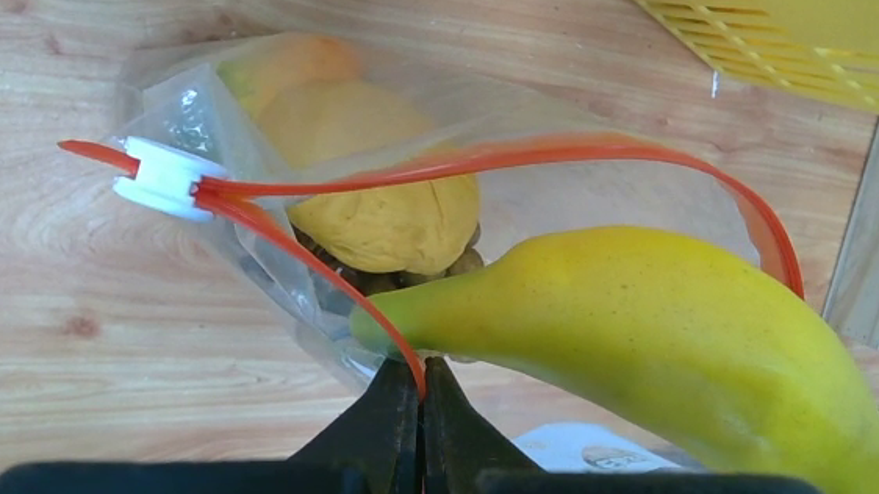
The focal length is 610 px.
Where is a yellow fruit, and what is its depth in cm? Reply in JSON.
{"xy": [657, 325], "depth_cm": 10.3}
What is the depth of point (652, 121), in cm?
39.9
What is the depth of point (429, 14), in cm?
33.0
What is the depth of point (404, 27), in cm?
32.8
